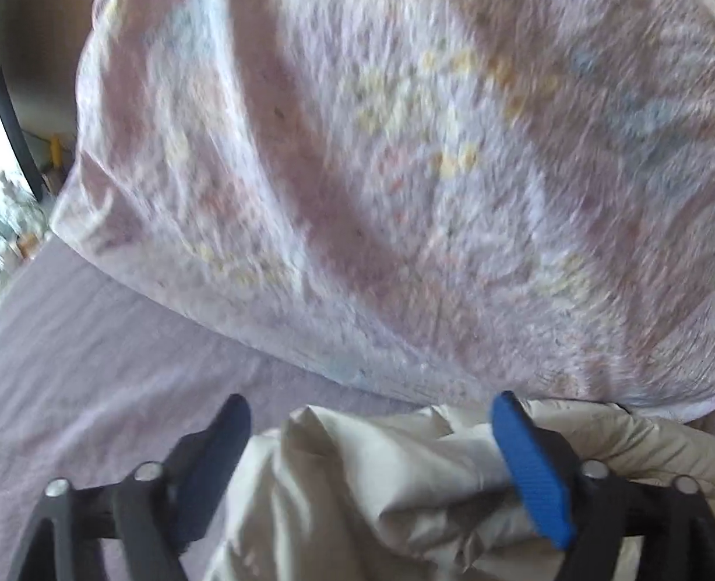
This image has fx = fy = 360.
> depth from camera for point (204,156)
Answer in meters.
0.172 m.
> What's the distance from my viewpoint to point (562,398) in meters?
0.183 m or so.
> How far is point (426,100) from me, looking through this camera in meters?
Roughly 0.117 m from the viewpoint.
